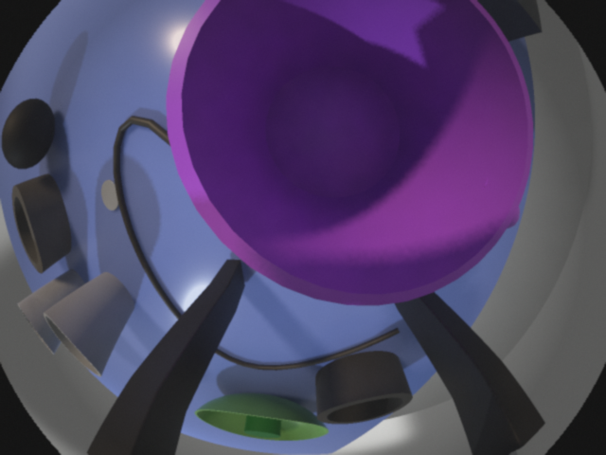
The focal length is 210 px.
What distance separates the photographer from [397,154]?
94mm

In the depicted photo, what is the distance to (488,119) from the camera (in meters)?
0.034

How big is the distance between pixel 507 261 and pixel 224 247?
2213 mm

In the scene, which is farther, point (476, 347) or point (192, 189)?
point (476, 347)

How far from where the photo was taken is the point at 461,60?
3.0cm

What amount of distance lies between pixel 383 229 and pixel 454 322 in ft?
0.194

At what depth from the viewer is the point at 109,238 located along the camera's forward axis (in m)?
0.118

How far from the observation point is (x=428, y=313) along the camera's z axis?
0.258 feet

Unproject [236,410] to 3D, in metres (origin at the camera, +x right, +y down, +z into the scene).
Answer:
(-0.068, 0.187, 0.144)

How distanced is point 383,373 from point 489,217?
0.167 m

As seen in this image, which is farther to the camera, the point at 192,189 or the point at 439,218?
the point at 439,218

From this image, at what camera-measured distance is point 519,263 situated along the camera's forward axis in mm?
1213

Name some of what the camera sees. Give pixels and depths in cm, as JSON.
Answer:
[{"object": "cylinder", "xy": [262, 427], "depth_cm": 17.0}, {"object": "cup", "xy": [101, 316], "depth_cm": 9.7}, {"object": "mug", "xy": [351, 140], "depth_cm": 9.3}, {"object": "coin", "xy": [109, 195], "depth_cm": 10.3}]

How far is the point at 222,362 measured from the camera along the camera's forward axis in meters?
0.172

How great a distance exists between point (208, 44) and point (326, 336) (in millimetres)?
178

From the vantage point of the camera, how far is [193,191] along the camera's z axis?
0.093 ft

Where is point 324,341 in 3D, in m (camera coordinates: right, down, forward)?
(0.018, 0.095, 0.154)
